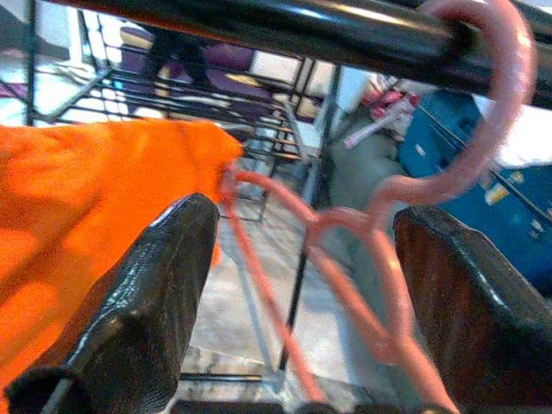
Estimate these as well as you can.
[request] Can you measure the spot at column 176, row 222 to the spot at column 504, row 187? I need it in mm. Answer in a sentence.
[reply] It's about 729 mm.
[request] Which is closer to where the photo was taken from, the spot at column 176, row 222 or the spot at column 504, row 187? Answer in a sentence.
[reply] The spot at column 176, row 222 sits closer.
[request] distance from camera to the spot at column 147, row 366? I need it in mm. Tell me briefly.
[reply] 62 mm from the camera.
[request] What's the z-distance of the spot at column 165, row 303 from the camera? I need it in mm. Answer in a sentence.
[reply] I'd estimate 63 mm.
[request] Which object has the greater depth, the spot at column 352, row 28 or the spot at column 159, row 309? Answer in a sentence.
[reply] That's the spot at column 352, row 28.
